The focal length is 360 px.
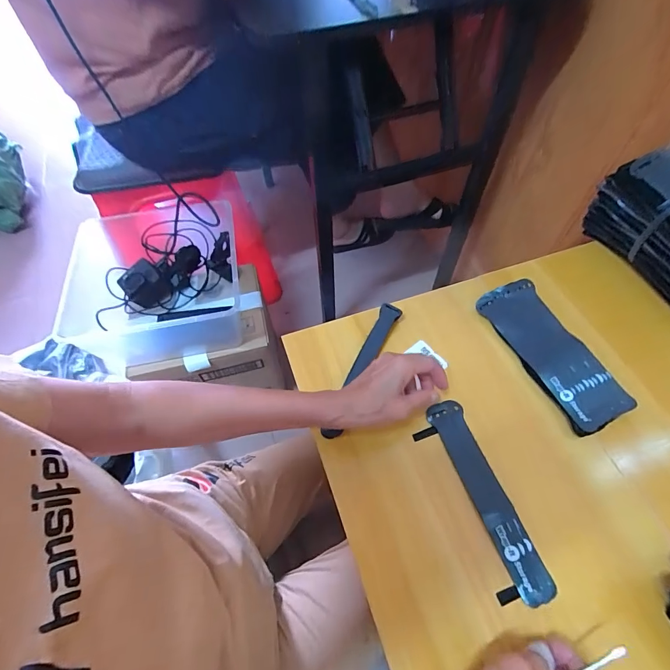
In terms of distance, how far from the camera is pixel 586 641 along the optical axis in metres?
0.32

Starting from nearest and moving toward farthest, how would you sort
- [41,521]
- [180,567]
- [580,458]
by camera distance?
[41,521] < [180,567] < [580,458]

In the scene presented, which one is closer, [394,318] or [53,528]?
[53,528]

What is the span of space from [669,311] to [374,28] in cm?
54.3

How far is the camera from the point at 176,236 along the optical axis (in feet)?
2.52

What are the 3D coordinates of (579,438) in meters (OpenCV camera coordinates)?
(0.274, 0.117, 0.409)

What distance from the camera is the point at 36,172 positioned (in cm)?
166.3

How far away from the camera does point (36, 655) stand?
163 mm

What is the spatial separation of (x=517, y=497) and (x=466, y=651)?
144 mm

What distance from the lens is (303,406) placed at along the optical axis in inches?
13.79

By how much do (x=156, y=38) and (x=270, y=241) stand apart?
69.8 cm

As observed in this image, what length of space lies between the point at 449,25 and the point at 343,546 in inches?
29.52

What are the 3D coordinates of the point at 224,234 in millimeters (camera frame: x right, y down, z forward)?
(-240, -219, 793)

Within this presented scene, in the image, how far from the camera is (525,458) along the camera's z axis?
1.311 ft

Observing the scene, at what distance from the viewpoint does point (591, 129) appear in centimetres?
65.3

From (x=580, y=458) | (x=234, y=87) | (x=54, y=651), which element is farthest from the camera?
(x=234, y=87)

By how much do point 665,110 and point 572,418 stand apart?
0.46 meters

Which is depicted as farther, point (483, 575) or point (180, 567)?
point (483, 575)

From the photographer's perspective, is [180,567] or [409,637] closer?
[180,567]

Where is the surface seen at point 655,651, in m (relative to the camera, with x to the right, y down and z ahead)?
(0.278, 0.275, 0.317)

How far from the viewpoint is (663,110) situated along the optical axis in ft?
1.66

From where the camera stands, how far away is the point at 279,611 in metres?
0.42

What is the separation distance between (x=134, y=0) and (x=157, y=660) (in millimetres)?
775
